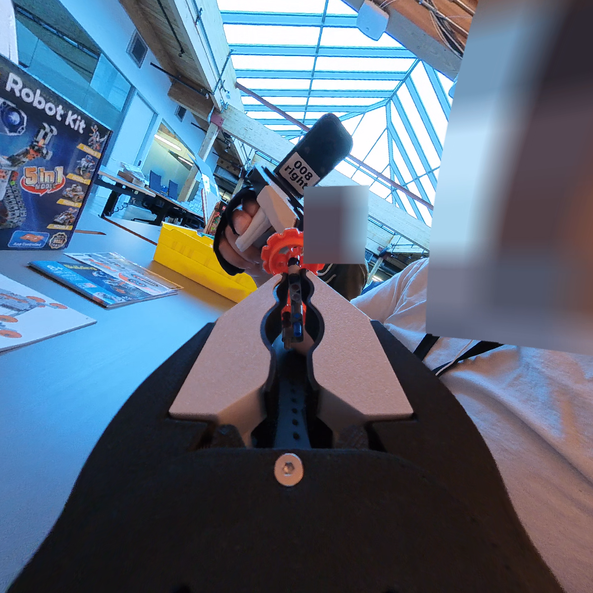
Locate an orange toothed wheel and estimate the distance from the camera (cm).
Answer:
[280,253], 14.7 cm

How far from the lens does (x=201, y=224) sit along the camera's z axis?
15.818 ft

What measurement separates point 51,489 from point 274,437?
6.41 inches

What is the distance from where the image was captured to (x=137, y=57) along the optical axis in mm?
4638

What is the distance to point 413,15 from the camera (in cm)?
192.2

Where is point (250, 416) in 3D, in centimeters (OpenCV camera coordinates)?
(-1.3, 3.4, 7.0)

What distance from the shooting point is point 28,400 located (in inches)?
7.15

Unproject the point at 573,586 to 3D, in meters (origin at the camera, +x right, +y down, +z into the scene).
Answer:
(0.188, 0.197, 0.169)

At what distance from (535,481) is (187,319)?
18.20 inches

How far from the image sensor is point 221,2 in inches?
162.65

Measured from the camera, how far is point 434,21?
1901 millimetres

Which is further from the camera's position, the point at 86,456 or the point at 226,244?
the point at 226,244

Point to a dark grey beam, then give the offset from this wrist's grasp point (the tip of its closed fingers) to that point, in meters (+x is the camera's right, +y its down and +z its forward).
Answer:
(295, 304), offset (0.000, 0.019, -0.018)

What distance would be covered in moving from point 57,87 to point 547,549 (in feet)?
20.629

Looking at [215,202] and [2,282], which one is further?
[215,202]

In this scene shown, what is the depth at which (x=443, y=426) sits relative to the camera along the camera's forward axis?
0.061 m

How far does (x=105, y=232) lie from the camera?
2.203ft

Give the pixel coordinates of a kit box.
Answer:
(41,179)

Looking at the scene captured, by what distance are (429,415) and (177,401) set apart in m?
0.066

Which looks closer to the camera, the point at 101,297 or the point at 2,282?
the point at 2,282
